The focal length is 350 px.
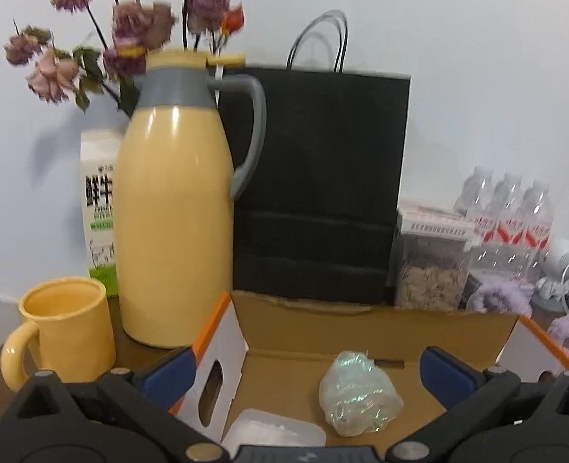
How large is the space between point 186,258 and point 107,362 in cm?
13.5

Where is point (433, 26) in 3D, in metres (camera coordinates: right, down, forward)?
(0.243, -0.354, 0.485)

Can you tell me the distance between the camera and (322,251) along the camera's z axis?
478mm

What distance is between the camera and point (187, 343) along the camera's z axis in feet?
1.182

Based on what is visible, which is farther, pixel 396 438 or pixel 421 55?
pixel 421 55

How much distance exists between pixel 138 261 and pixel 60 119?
471 millimetres

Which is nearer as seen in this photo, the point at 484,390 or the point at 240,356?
the point at 484,390

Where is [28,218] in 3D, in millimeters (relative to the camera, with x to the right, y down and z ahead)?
(-577, -44, 640)

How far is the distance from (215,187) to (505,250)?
47.5cm

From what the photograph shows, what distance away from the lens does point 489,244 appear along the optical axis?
512mm

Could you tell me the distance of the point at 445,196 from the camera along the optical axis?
553 mm

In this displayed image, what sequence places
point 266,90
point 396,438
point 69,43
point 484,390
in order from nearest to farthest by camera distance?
point 484,390 < point 396,438 < point 266,90 < point 69,43

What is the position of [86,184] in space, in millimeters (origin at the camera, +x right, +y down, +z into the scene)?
(-263, -66, 411)

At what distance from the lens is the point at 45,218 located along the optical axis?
24.99 inches

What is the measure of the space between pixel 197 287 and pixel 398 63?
459 millimetres

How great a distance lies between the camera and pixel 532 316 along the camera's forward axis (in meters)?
0.482

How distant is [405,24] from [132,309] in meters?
0.578

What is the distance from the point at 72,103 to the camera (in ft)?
1.887

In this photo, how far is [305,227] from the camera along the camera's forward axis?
1.557 ft

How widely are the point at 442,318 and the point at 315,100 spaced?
1.019 ft

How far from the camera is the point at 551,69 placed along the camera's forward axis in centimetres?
46.8

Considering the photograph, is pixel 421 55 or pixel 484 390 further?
pixel 421 55

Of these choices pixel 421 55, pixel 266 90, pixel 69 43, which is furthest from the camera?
pixel 69 43
